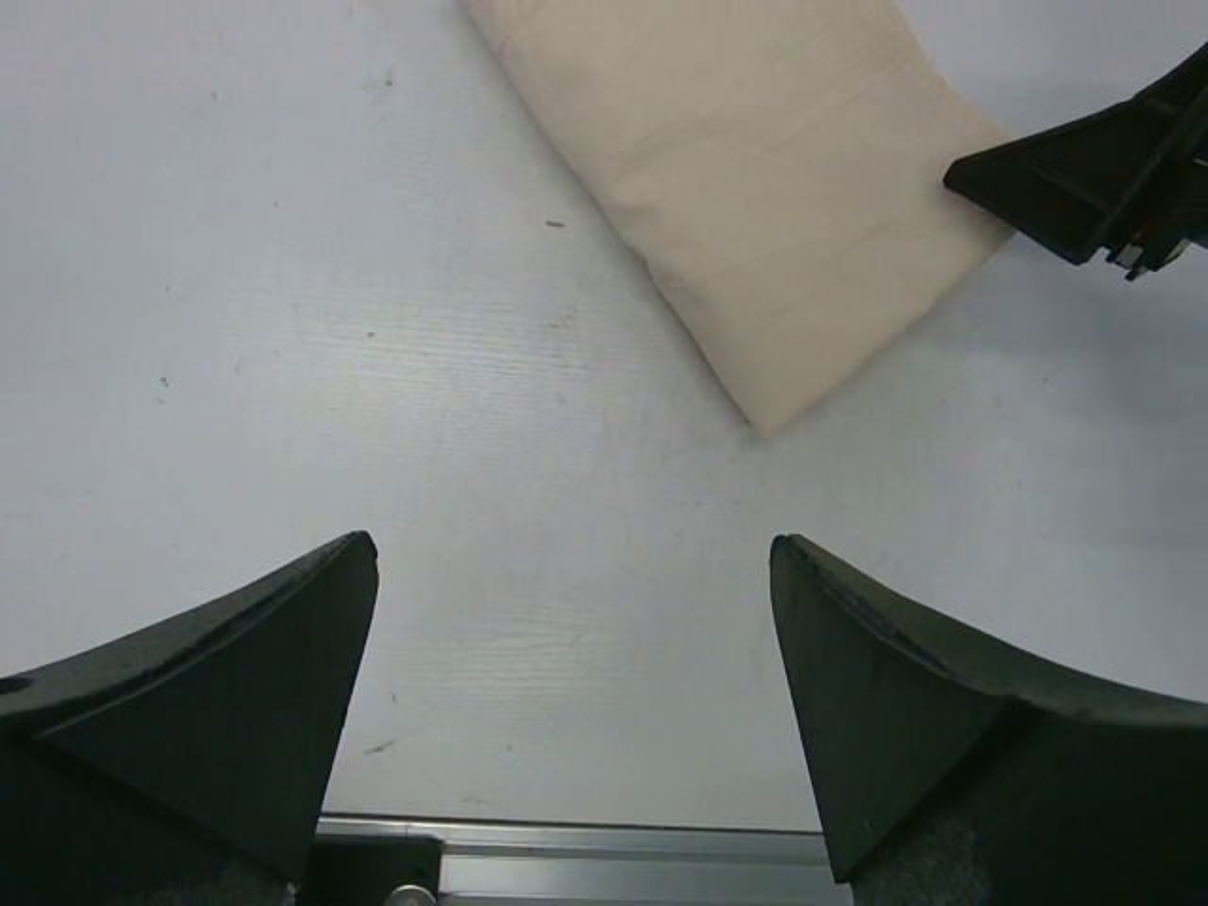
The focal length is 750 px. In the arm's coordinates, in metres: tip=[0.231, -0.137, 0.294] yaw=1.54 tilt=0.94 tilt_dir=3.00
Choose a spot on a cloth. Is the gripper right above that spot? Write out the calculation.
Cloth: at (765, 142)
Spot straight below the gripper: (525, 514)
Error right in the image ≈ 0.123 m
Error up in the image ≈ 0.202 m
Image right, in the arm's axes = (cos(yaw), sin(yaw)) = (cos(1.54), sin(1.54)) = (0.031, 1.000)
Image up, in the arm's axes = (-sin(yaw), cos(yaw)) = (-1.000, 0.031)
Move = error right * image right + error up * image up = 0.123 * (0.031, 1.000) + 0.202 * (-1.000, 0.031) = (-0.198, 0.129) m
New position = tip + move = (0.231, -0.137) + (-0.198, 0.129) = (0.033, -0.008) m
Distance to move = sqrt((-0.198)^2 + 0.129^2) = 0.236 m
Lined up (within 0.02 m)? 0.236 >= 0.02, so no
